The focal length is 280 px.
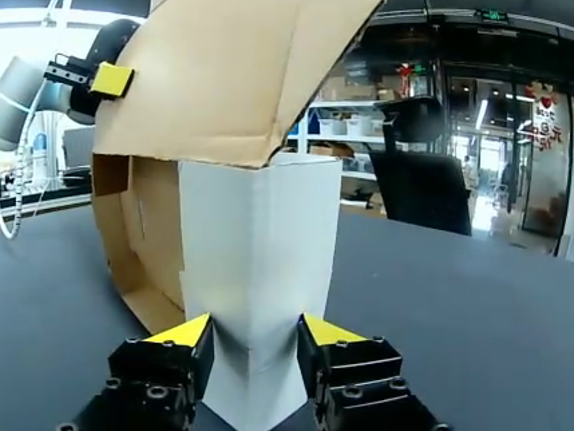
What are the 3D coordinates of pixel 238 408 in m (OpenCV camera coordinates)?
(-0.019, 0.085, 0.102)

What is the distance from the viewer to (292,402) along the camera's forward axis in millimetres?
119

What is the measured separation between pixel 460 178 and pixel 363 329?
696 mm

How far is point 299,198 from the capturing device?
0.294ft

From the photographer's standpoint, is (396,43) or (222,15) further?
(396,43)

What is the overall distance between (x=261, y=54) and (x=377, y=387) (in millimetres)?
113

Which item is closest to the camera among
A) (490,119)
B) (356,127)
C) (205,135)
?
(205,135)

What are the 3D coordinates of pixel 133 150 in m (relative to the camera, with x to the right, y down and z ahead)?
(-0.081, -0.035, 0.131)

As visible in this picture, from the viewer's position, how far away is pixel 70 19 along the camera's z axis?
173.7 cm

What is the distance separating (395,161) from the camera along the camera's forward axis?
871 millimetres

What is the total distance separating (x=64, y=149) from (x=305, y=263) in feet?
10.312

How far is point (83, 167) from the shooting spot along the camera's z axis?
1.191 meters

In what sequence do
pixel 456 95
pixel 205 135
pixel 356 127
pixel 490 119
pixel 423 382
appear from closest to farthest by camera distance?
pixel 205 135 → pixel 423 382 → pixel 356 127 → pixel 490 119 → pixel 456 95

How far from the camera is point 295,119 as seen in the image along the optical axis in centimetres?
7.7

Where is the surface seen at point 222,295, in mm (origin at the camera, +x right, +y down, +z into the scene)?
(-22, 28, 94)

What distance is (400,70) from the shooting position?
2.199 m

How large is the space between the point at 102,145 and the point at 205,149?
0.137 metres

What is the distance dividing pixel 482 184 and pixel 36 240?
4.449 meters

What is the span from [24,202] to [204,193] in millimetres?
1330

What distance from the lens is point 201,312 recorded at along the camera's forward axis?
0.349ft

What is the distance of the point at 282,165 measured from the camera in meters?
0.082

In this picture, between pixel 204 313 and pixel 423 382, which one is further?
pixel 423 382

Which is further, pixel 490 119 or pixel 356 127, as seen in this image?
pixel 490 119
